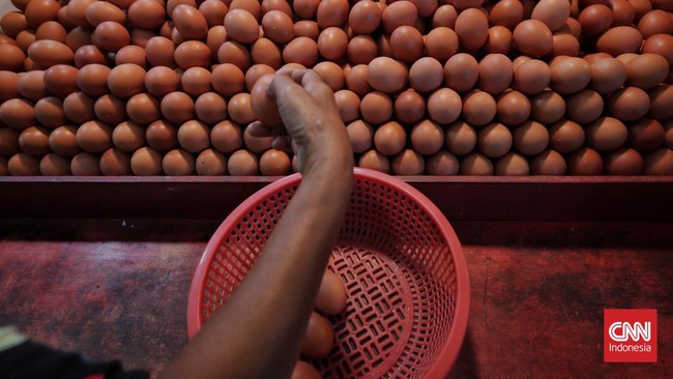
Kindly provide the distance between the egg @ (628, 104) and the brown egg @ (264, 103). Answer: 51.6 centimetres
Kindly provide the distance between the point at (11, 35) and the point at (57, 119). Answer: 24.1 centimetres
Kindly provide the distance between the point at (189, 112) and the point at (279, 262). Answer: 49.6 centimetres
